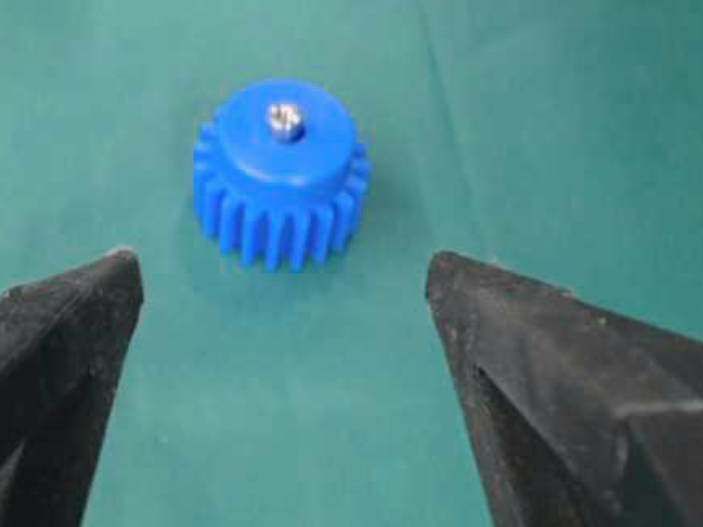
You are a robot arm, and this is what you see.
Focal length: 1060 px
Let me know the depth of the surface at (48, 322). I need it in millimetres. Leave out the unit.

115

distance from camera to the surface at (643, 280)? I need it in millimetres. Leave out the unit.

418

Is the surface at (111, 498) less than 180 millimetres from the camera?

No

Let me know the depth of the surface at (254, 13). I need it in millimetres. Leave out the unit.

470

